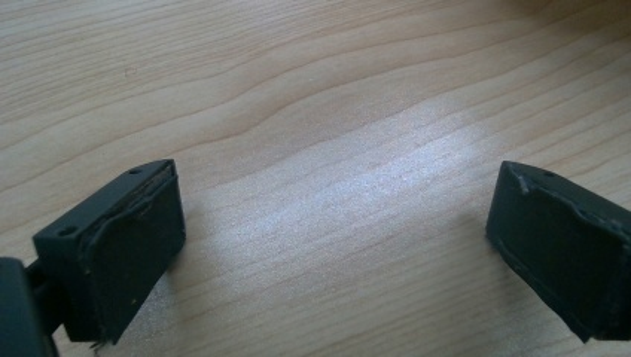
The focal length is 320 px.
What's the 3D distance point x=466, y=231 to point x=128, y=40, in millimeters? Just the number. 145
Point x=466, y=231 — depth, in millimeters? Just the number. 104
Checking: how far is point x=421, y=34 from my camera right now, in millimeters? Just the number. 134
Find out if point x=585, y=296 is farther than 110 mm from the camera No.
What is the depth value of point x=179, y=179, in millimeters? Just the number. 107
